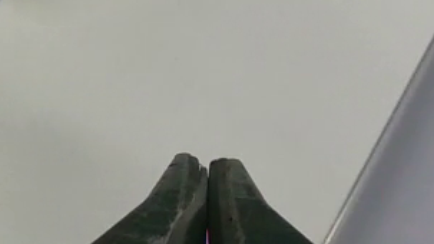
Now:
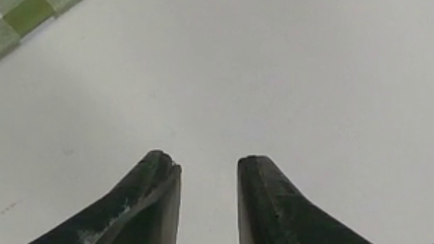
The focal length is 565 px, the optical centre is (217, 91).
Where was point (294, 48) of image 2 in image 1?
[154, 47]
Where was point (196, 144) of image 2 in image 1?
[95, 155]
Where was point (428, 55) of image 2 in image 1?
[287, 12]
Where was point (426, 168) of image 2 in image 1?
[324, 110]
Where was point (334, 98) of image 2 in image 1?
[209, 77]
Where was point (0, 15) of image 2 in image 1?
out of view
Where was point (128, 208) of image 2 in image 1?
on the gripper
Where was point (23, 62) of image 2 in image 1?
out of view
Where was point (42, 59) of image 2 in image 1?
out of view
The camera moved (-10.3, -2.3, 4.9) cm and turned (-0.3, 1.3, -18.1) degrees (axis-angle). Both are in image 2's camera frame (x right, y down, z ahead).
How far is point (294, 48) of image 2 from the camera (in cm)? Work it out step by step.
Match in image 1: (154, 47)
Lens distortion: small
Without the rotation = (154, 47) rotated by (0.3, -1.3, 18.1) degrees = (158, 24)
Shift in x = 158 - 294 = -136 px
Pixels from centre = 158 - 217 = -59 px
Depth = (focal length × move right - pixels from centre × move ahead) / shift = (565 × (-10.3) - (-59) × 4.9) / (-136) = (-5819.5 - (-289.1)) / (-136) = -5530.4 / (-136) = 40.7 cm
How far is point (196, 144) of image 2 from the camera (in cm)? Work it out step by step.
Match in image 1: (95, 155)
Lens distortion: small
Without the rotation = (95, 155) rotated by (0.3, -1.3, 18.1) degrees = (68, 109)
Shift in x = 68 - 196 = -128 px
Pixels from centre = 68 - 217 = -149 px
Depth = (focal length × move right - pixels from centre × move ahead) / shift = (565 × (-10.3) - (-149) × 4.9) / (-128) = (-5819.5 - (-730.1)) / (-128) = -5089.4 / (-128) = 39.8 cm
